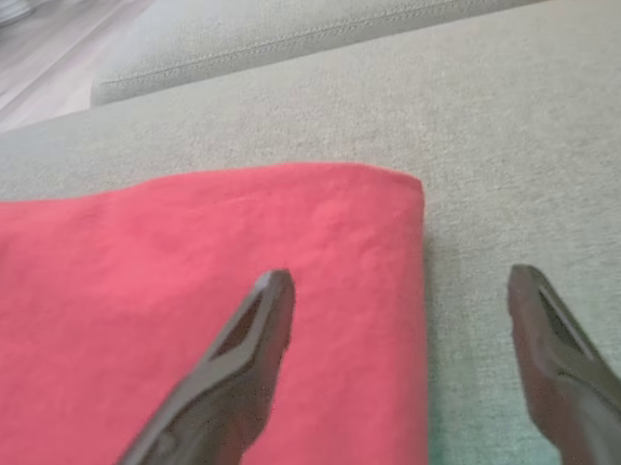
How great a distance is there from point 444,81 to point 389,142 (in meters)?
0.061

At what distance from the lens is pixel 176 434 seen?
7.5 cm

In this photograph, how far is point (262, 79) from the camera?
36.9cm

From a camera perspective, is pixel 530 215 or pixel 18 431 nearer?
pixel 18 431

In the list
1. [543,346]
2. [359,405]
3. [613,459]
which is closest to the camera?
[613,459]

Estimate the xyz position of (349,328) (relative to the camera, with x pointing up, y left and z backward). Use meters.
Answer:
(-0.024, -0.010, -0.134)

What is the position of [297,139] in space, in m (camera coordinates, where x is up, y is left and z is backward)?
(0.046, 0.006, -0.271)

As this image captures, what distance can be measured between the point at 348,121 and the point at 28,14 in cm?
361.2

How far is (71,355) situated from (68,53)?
2.420 m

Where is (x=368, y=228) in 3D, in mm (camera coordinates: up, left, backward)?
(1, -17, -154)

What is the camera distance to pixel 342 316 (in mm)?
136

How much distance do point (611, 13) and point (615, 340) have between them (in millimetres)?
245

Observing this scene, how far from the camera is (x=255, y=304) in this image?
0.100 meters

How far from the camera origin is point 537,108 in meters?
0.227

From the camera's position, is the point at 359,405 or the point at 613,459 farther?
the point at 359,405

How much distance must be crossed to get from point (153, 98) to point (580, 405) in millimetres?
387

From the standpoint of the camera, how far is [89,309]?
15.1cm

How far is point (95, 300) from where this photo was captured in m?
0.151

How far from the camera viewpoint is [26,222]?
0.583 ft

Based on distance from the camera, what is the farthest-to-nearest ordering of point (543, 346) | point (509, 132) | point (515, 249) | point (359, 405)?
point (509, 132)
point (515, 249)
point (359, 405)
point (543, 346)

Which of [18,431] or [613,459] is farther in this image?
[18,431]

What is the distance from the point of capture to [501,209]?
18.5 centimetres

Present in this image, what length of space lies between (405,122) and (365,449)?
0.570 ft
